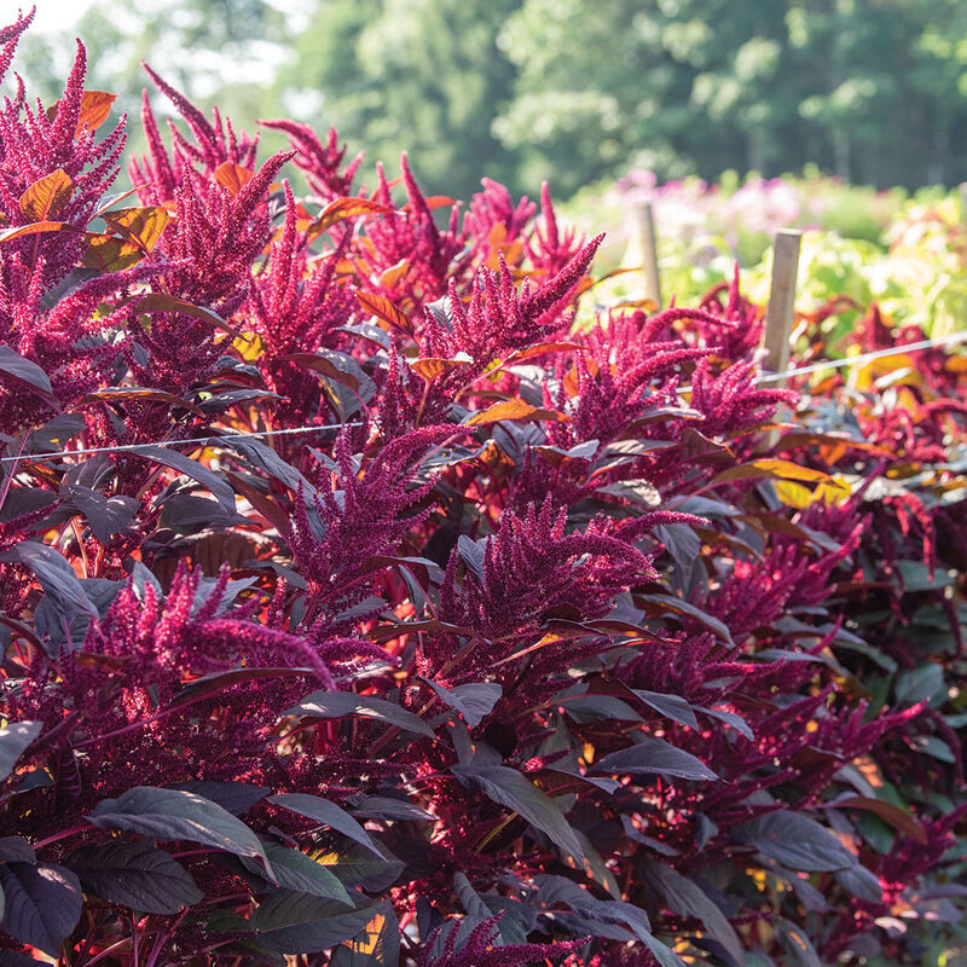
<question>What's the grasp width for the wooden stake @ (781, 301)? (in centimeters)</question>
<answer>Around 4.7 centimeters, I'd say.</answer>
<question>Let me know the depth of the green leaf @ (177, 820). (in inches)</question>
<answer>53.8 inches, roughly.</answer>
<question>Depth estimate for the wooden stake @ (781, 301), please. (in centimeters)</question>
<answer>The camera is 304.1 centimeters from the wooden stake @ (781, 301).</answer>
